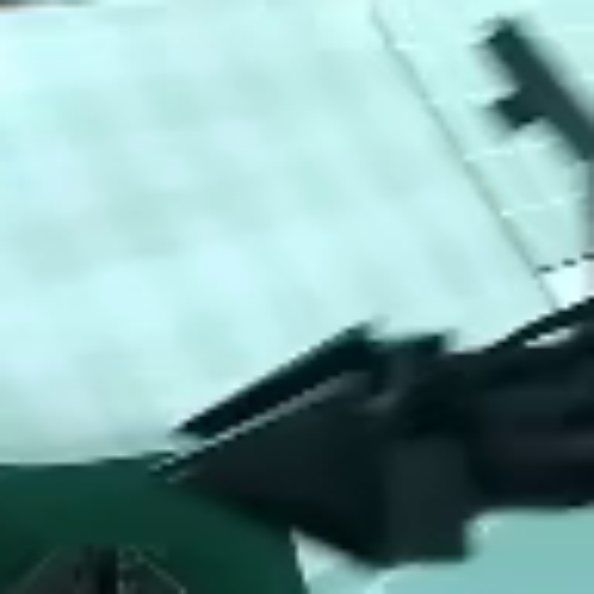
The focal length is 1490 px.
Operator: Range to the point at 300,349? (Unit: cm)
Robot: 86.0 centimetres
Operator: Range to the point at 21,64? (Unit: cm)
Robot: 83.2 centimetres
Operator: Range to the point at 553,522? (Unit: cm)
Robot: 92.9 centimetres
Operator: Range to the point at 9,108? (Unit: cm)
Robot: 80.9 centimetres
Operator: Range to the point at 34,343? (Unit: cm)
Robot: 73.7 centimetres
Operator: Range to the point at 281,89? (Unit: cm)
Robot: 97.3 centimetres
Operator: What's the camera depth reading for the point at 225,207? (Unit: cm)
Robot: 88.2 centimetres
Operator: how far between the point at 21,64 and the point at 9,108
(Unit: cm)
Robot: 3.5 centimetres
